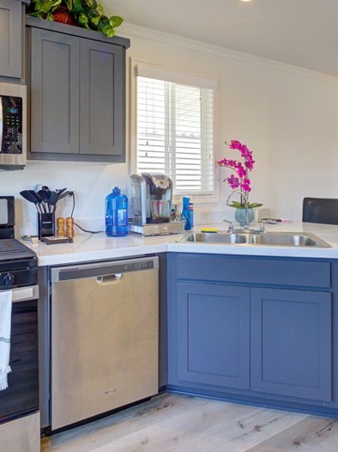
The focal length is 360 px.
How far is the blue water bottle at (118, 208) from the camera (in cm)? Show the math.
Edge pixels: (117, 186), (117, 237)
Real size ~ 35.7 cm
Apparent size = 237 - 186 = 51 px
Distance = focal length * real size / apparent size = 360 * 35.7 / 51 = 252.0 cm
